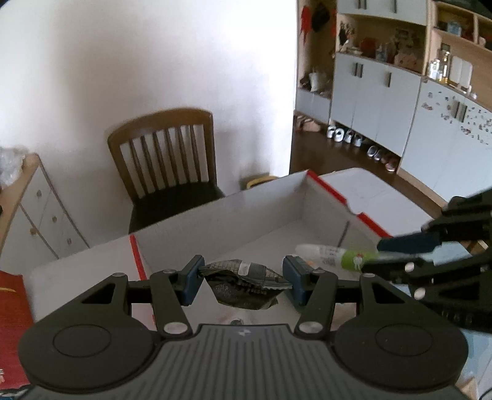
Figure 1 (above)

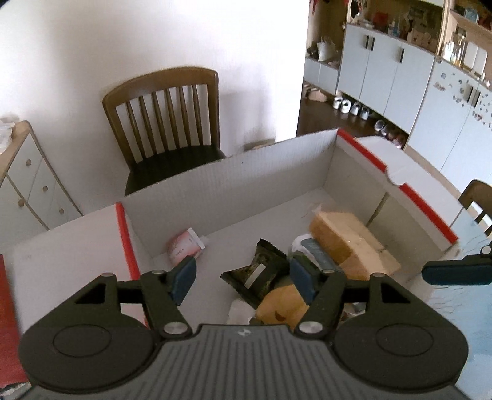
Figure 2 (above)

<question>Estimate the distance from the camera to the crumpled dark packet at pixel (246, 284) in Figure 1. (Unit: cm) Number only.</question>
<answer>12.7</answer>
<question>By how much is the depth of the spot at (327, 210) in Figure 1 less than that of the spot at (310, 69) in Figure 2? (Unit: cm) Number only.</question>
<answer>202.5</answer>
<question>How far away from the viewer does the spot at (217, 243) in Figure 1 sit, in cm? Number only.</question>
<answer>34.2</answer>
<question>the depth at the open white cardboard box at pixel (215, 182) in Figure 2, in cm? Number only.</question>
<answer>23.6</answer>
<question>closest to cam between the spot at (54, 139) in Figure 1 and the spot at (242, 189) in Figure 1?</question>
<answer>spot at (54, 139) in Figure 1</answer>
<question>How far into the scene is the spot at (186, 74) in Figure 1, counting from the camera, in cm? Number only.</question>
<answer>82.5</answer>
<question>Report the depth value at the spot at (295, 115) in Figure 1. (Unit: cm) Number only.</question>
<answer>270.9</answer>
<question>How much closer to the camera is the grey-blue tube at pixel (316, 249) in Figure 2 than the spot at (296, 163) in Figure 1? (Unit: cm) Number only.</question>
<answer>182.0</answer>
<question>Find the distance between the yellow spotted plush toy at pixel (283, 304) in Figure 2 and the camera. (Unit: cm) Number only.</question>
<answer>17.8</answer>
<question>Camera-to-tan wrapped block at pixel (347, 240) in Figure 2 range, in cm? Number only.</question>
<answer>20.6</answer>
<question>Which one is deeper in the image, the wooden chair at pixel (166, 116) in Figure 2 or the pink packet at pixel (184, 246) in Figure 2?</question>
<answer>wooden chair</answer>
